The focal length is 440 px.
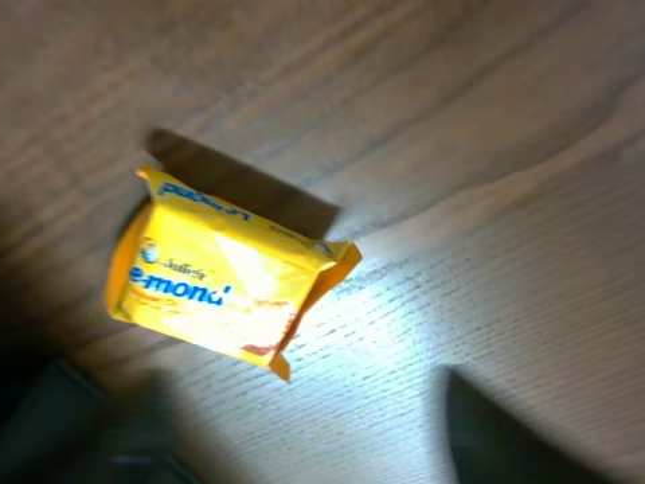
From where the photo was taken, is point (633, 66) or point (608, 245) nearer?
point (633, 66)

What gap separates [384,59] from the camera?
0.138 meters

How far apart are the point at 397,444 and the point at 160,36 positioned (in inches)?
8.15

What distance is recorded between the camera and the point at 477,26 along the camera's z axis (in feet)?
0.443

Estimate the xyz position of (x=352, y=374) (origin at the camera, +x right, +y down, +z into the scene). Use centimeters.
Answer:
(1.3, 6.0, 19.8)

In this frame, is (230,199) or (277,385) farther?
(277,385)

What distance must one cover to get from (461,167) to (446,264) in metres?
0.039

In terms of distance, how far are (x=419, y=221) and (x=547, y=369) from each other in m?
0.100

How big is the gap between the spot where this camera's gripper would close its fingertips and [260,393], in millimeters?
114

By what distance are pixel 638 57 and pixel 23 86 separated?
19.7cm

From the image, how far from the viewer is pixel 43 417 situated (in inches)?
6.31

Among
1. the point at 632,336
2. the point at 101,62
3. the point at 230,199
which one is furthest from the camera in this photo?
the point at 632,336

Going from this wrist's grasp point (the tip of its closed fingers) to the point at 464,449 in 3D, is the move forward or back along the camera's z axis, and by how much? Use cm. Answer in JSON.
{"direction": "back", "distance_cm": 1.9}

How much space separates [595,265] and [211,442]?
19.1 centimetres

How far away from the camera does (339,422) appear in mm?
212

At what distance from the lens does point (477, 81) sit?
14.2cm

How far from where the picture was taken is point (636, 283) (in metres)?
0.182

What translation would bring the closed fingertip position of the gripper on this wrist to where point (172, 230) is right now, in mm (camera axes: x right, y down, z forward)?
(-41, -38, 40)

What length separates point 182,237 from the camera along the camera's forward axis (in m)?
0.135

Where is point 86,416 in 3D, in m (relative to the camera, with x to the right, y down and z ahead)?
(-0.101, 0.075, 0.180)

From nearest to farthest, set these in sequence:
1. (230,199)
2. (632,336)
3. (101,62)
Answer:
1. (101,62)
2. (230,199)
3. (632,336)

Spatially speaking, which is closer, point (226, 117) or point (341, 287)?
point (226, 117)

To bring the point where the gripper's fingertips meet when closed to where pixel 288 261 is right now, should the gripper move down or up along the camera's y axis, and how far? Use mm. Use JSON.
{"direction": "up", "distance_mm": 28}

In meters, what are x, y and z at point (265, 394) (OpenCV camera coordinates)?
(-0.027, 0.071, 0.202)

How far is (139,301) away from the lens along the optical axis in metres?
0.144

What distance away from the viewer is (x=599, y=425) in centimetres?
22.2

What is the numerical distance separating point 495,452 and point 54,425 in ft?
0.552
